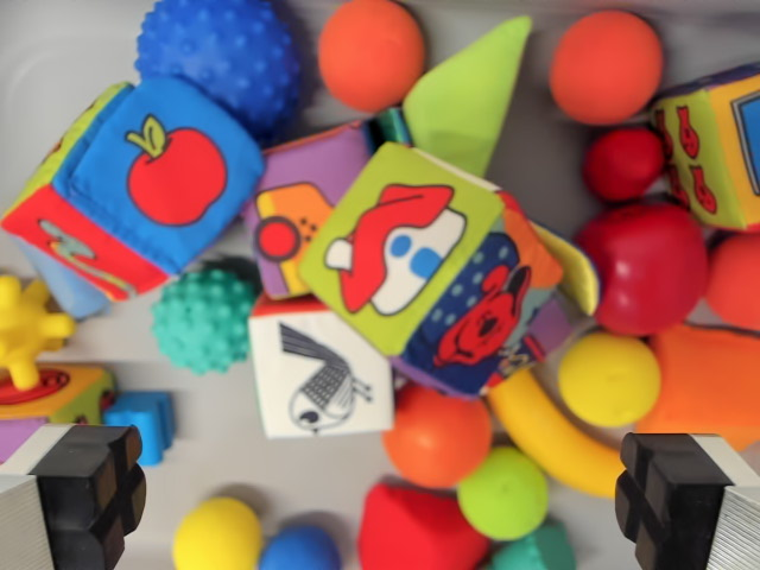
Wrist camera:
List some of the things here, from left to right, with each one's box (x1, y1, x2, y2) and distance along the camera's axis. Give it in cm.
- yellow knobby toy: [0, 276, 76, 391], 38.2 cm
- blue fabric cube: [53, 77, 264, 274], 29.3 cm
- red toy apple: [126, 115, 227, 226], 29.5 cm
- blue spiky ball: [135, 0, 300, 145], 30.2 cm
- teal spiky ball: [152, 270, 258, 374], 35.9 cm
- yellow ball: [173, 498, 264, 570], 41.4 cm
- purple fabric cube: [243, 121, 372, 299], 31.6 cm
- orange ball: [318, 0, 426, 113], 31.7 cm
- orange ball: [384, 385, 493, 488], 36.8 cm
- lime green ball: [457, 448, 549, 540], 39.5 cm
- yellow toy banana: [488, 370, 625, 498], 39.7 cm
- orange ball: [550, 11, 664, 125], 32.5 cm
- yellow ball: [559, 332, 660, 428], 37.7 cm
- red toy apple: [576, 203, 708, 336], 33.6 cm
- red toy apple: [583, 128, 665, 202], 35.1 cm
- orange ball: [705, 234, 760, 330], 36.7 cm

